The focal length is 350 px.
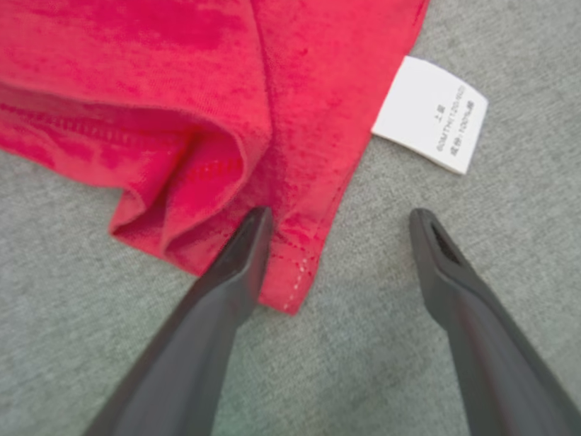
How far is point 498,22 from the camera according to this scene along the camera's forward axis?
0.338 ft

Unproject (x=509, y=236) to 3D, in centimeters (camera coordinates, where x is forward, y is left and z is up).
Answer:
(9.7, -6.6, -0.6)

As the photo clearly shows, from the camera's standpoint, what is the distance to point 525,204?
98mm

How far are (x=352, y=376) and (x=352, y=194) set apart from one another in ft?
0.164

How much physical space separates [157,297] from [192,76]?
0.186ft

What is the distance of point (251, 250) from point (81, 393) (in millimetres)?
57

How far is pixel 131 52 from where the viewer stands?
3.43 inches

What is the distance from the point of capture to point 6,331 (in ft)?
0.305

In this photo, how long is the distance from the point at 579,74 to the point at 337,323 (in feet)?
0.374

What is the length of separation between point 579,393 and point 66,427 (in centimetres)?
14.6

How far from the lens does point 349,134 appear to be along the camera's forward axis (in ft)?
0.311

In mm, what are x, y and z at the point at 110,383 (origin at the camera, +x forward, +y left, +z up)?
(93, 45, -41)

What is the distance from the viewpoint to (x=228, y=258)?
0.083 m

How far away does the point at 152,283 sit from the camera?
0.094m

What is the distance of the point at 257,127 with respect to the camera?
0.266 ft

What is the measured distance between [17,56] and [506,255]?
13.9cm

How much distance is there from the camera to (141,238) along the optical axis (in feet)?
0.310

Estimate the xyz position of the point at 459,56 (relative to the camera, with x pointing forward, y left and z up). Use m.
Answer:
(0.101, -0.053, 0.051)
